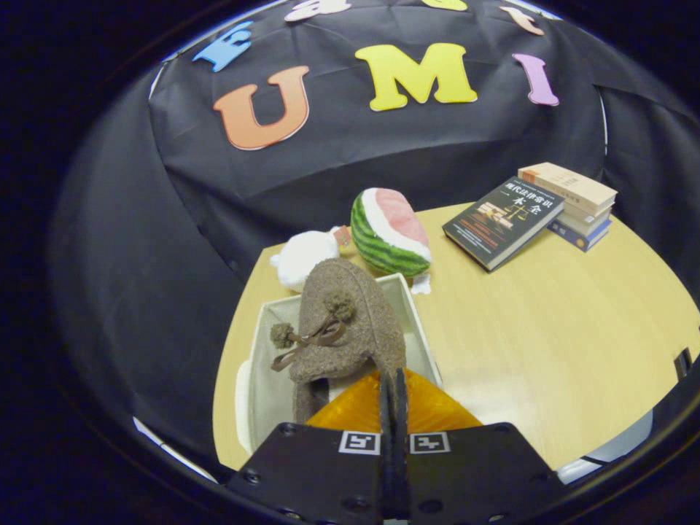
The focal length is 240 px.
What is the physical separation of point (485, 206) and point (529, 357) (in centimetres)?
40.4

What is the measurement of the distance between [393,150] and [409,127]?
9.9 cm

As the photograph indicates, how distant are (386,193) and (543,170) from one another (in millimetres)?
502

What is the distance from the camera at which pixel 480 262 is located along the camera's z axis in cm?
44.7

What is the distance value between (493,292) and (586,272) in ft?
0.781

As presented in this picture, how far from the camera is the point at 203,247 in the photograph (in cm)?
80.8

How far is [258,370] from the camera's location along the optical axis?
0.768ft

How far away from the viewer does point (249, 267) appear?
3.096ft

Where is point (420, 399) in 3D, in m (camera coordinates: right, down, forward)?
(0.031, 0.080, 0.095)

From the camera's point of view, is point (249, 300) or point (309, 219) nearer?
point (249, 300)

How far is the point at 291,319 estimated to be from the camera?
32.5cm

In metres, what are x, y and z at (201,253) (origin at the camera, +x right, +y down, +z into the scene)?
(-0.608, -0.044, 0.802)

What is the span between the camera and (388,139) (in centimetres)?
61.0

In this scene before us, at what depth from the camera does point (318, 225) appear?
809 mm

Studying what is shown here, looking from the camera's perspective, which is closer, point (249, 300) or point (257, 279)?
point (249, 300)

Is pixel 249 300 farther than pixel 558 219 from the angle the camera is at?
Yes

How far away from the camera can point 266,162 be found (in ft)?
2.168

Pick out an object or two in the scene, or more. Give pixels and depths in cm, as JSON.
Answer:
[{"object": "pale wooden table", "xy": [555, 328], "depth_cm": 25.7}]
